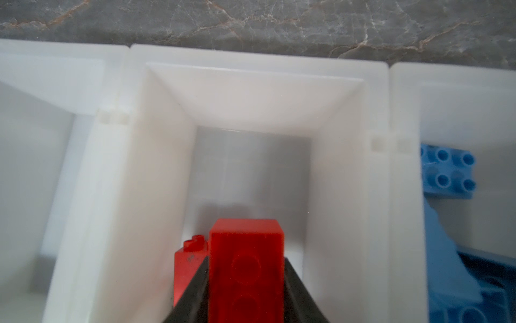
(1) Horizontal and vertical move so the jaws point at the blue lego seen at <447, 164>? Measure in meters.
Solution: right 0.135 meters, up 0.032 meters
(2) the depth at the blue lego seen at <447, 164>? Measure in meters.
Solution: ~0.121 meters
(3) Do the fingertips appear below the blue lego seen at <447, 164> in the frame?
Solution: yes
